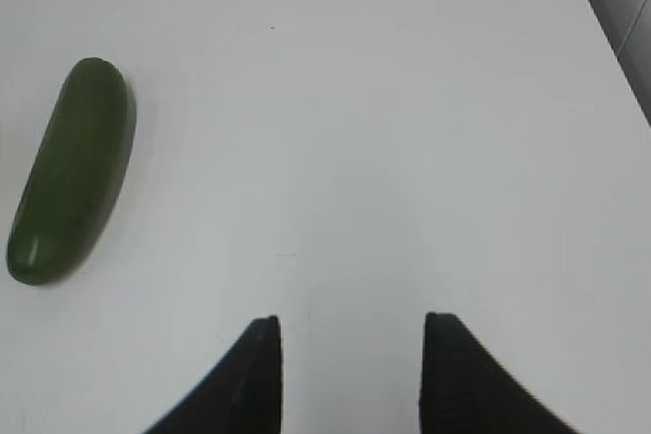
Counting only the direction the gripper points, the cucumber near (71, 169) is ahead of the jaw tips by 26.4 centimeters.
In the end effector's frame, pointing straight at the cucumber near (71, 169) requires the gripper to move down.
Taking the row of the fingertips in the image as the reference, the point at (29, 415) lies below it.
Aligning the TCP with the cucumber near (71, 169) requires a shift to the left.
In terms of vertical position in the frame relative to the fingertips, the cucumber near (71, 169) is further up.
